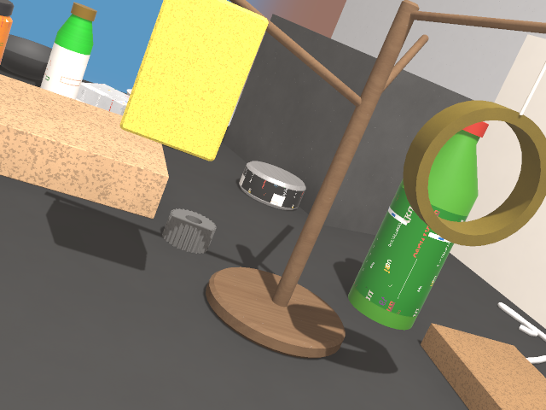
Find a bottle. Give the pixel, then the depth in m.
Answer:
(70, 53), 0.839 m

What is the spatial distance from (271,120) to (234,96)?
547 mm

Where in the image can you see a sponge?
(193, 74)

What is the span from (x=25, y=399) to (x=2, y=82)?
1.526ft

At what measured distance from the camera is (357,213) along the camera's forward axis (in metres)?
0.878

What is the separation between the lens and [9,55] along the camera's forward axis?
3.031ft

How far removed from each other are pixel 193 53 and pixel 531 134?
0.221 meters

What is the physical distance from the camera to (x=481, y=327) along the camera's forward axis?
72.1 centimetres

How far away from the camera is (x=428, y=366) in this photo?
1.859ft

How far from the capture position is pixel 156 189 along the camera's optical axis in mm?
628

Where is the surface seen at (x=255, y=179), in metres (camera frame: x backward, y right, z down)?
(-0.837, -0.022, -0.032)

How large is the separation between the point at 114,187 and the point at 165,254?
0.304 ft

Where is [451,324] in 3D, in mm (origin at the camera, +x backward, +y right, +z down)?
(-693, 190, 126)

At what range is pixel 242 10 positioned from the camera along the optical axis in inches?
16.60

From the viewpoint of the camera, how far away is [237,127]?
105.5cm

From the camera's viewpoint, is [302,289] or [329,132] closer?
[302,289]

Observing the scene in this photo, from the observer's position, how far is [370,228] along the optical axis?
904mm

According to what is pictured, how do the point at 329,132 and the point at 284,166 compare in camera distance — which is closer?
the point at 329,132
